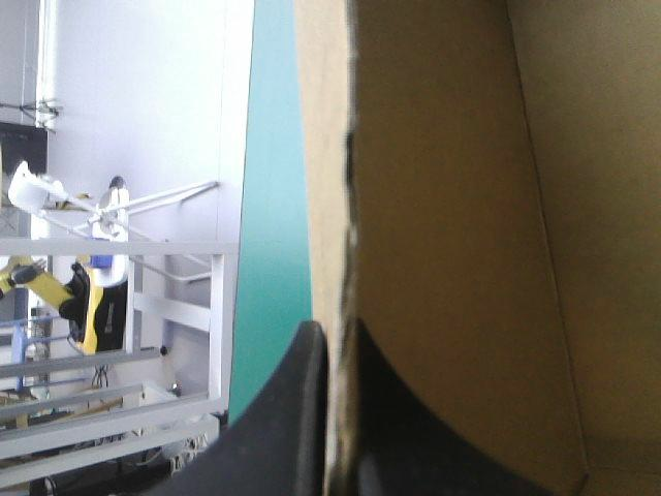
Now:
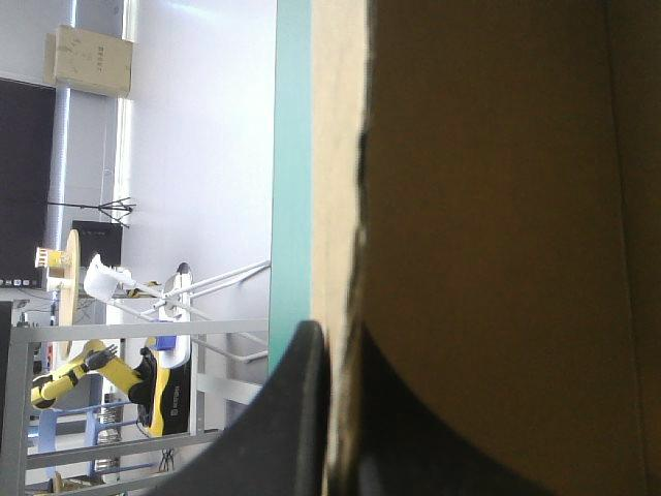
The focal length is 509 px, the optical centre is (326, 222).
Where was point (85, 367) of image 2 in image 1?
[11, 281]
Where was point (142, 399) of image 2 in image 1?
[73, 315]
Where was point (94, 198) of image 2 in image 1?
[14, 97]
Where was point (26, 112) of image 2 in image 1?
out of view
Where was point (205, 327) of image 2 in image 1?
[144, 248]
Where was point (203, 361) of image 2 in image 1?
[141, 280]
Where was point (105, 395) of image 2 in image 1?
[32, 308]
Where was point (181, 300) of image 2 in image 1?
[118, 217]
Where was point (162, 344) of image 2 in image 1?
[97, 262]
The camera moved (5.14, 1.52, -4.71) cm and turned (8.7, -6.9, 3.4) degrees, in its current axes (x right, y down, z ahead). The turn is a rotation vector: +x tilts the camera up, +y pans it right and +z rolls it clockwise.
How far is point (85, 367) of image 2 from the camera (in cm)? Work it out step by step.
Same point in image 1: (11, 281)
Lens distortion: small
Corrected for the turn = (11, 281) rotated by (-8.7, 6.9, -3.4) degrees = (88, 371)
Parallax in y = 371 − 367 = 4 px, too small to triangulate
Depth ≈ 349.1 cm
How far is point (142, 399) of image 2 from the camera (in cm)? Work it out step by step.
Same point in image 1: (73, 315)
Lens distortion: small
Corrected for the turn = (73, 315) rotated by (-8.7, 6.9, -3.4) degrees = (145, 404)
Parallax in y = 404 − 399 = 5 px, too small to triangulate
Depth ≈ 356.3 cm
